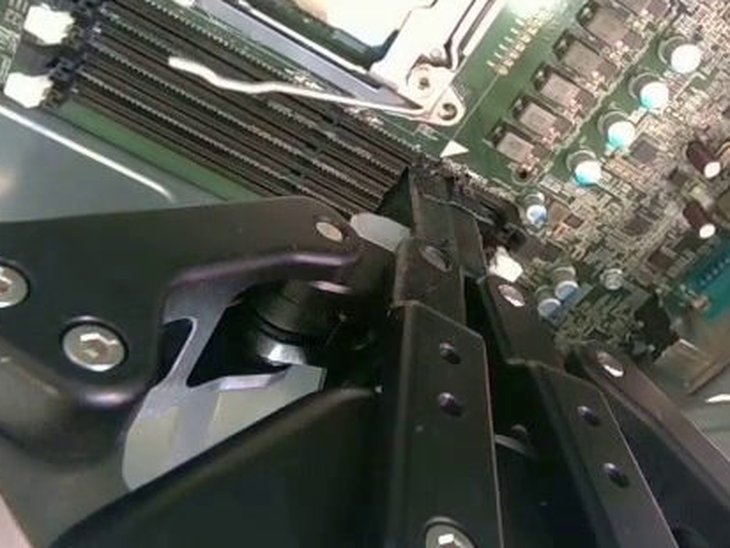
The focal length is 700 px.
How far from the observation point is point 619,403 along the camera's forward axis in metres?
0.107

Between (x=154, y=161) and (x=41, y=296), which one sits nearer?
(x=41, y=296)

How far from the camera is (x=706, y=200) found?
0.219 metres

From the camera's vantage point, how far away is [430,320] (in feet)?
0.322

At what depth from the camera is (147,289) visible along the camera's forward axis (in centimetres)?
8.1

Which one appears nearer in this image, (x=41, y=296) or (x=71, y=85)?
(x=41, y=296)

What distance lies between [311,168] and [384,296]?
11.3 centimetres

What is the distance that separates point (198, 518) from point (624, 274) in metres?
0.204

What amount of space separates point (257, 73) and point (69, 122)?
0.200 feet

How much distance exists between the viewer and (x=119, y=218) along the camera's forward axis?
0.295 ft

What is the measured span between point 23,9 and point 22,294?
0.155 metres

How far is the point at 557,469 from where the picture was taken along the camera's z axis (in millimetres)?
84

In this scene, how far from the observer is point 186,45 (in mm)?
194

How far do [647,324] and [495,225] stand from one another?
68mm

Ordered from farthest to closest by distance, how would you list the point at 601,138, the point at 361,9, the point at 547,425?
the point at 601,138, the point at 361,9, the point at 547,425

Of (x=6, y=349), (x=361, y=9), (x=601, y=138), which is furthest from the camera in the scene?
(x=601, y=138)

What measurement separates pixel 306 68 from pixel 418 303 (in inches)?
4.72

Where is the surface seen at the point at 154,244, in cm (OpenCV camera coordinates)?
(-2.6, -0.4, 8.9)

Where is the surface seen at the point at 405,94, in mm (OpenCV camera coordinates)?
(12, -51, 197)

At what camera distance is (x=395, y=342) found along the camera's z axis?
93 mm

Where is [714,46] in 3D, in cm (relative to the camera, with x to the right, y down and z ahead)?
(9.8, -6.4, 19.1)

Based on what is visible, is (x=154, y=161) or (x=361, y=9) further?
(x=154, y=161)

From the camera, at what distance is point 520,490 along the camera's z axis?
8.5 centimetres
